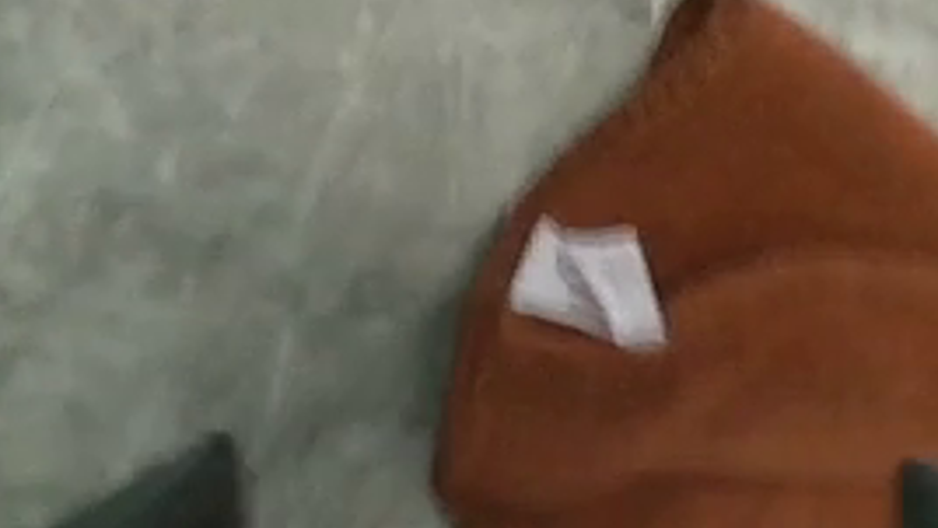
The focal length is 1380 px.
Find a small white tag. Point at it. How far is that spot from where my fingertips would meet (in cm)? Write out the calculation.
Where the fingertips would meet: pixel (563, 483), depth: about 14.9 cm
Small white tag: pixel (579, 277), depth: about 23.7 cm
Ahead = object depth - fingertip depth = 23.7 - 14.9 = 8.8 cm
Right of the fingertips: about -0.1 cm
Down from the fingertips: about -2.5 cm
Straight-line distance = sqrt(ahead^2 + right^2 + down^2) = sqrt(8.8^2 + (-0.1)^2 + (-2.5)^2) = 9.1 cm
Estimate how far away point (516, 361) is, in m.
0.23
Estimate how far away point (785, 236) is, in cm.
24.9
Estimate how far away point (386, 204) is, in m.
0.22
